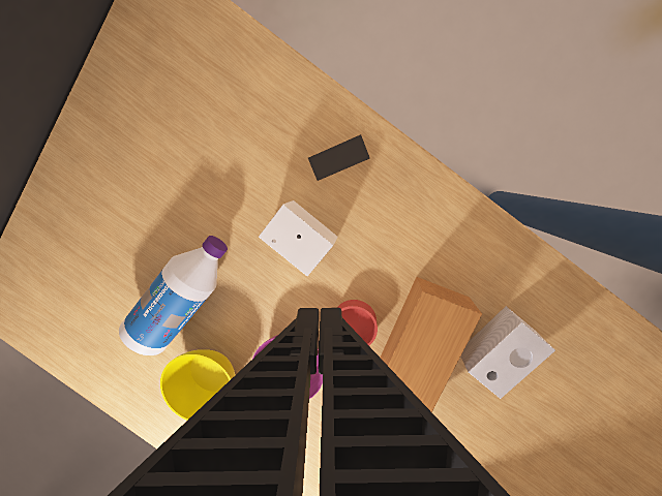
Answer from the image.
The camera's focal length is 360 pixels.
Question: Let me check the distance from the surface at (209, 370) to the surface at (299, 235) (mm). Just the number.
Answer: 266

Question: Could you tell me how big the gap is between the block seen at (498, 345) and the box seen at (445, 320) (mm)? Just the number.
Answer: 20

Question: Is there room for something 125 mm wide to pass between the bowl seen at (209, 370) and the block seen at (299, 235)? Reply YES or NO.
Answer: YES.

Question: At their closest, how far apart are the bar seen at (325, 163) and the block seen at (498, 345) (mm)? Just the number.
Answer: 268

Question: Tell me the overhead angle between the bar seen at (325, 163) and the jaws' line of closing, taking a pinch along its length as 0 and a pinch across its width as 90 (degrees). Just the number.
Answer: 22

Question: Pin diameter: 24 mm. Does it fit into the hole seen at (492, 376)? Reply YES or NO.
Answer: NO.

